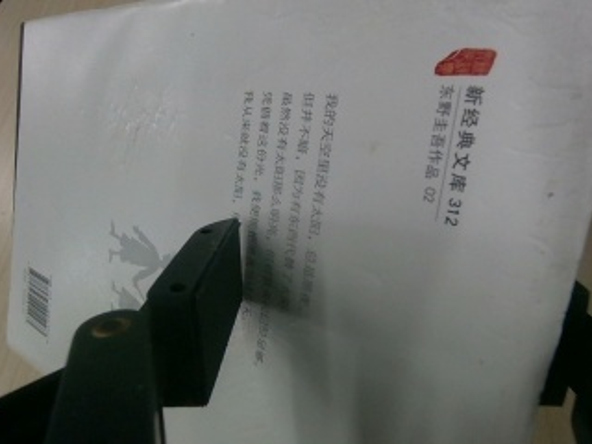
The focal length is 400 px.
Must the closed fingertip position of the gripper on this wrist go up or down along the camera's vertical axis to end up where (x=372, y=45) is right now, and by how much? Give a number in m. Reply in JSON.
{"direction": "up", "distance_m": 0.045}

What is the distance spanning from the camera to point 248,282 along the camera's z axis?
0.110 m

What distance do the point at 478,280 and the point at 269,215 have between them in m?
0.051

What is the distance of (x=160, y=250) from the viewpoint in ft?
0.478

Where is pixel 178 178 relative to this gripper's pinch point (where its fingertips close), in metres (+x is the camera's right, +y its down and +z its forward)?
(-0.052, -0.022, 0.019)

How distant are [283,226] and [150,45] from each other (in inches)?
3.26

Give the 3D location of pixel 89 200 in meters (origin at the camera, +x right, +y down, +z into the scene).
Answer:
(-0.090, -0.009, 0.178)

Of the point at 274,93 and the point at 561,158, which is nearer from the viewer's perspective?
the point at 561,158

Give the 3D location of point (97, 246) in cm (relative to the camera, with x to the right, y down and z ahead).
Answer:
(-8.6, 1.1, 17.6)

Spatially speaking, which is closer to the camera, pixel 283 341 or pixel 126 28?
pixel 283 341

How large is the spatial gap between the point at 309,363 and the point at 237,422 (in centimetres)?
3.8

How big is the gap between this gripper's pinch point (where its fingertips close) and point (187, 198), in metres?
0.053

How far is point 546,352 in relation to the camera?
0.067 metres

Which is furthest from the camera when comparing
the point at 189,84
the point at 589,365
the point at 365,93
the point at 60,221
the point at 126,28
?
the point at 60,221

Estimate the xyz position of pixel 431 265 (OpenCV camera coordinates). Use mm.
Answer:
(27, 9, 78)

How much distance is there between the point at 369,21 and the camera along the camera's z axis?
0.087 meters

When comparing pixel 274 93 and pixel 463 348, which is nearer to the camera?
pixel 463 348

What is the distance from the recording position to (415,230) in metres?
0.080

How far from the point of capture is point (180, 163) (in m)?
0.130

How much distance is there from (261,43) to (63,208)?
0.138m

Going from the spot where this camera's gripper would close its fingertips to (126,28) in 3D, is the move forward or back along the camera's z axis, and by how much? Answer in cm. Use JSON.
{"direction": "forward", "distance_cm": 3.4}

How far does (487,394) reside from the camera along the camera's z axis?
0.072 metres

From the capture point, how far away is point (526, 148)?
6.8 cm

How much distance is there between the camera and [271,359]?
0.104 meters

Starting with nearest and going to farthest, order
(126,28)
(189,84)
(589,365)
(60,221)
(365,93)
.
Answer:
(589,365), (365,93), (189,84), (126,28), (60,221)

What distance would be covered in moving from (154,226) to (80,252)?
2.33 inches

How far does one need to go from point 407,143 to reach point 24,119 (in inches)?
8.02
